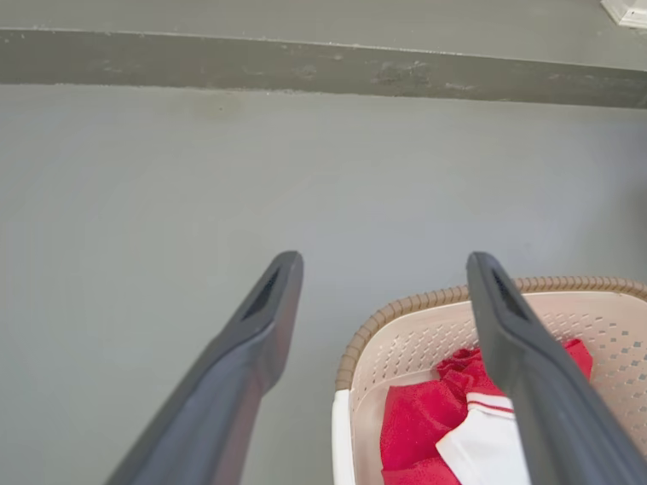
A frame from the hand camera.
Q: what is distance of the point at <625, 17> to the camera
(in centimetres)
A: 61.1
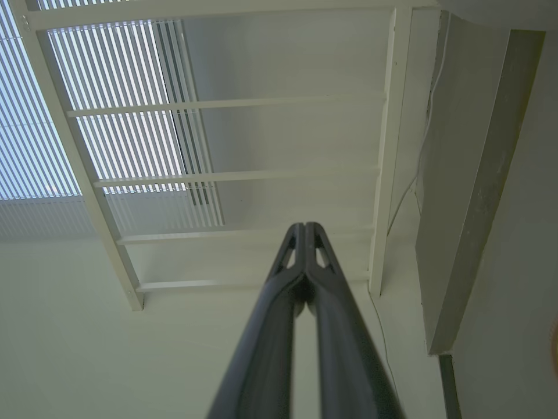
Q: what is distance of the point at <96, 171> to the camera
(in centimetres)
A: 81.2
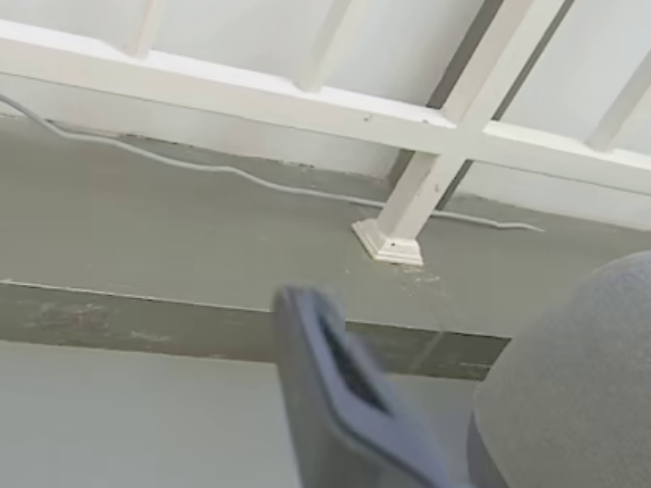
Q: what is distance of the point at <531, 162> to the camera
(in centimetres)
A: 98.4
